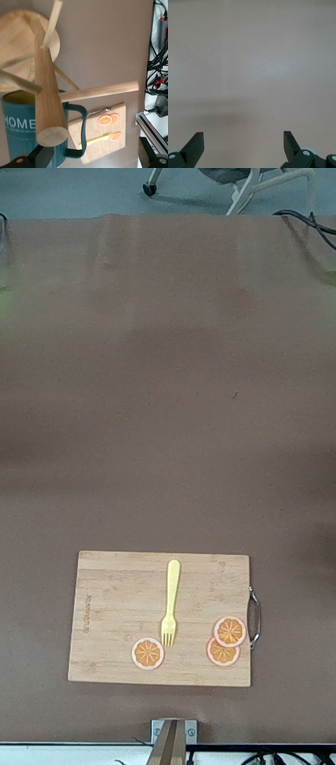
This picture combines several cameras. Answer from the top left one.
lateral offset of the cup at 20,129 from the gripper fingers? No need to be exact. 8 centimetres to the left
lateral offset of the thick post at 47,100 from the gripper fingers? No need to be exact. 4 centimetres to the left
